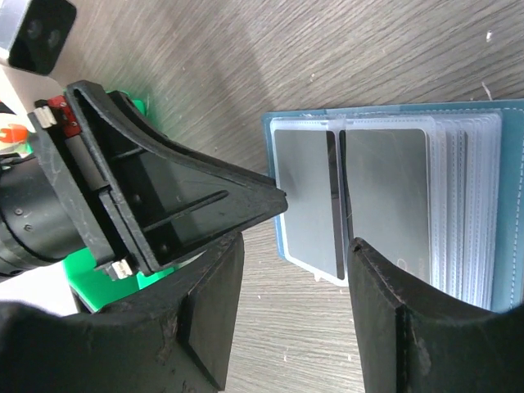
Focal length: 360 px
Query: The gripper tips — how far from the blue card holder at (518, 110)? Roughly is fine. Reply in plain English.
Result: Approximately 10 centimetres.
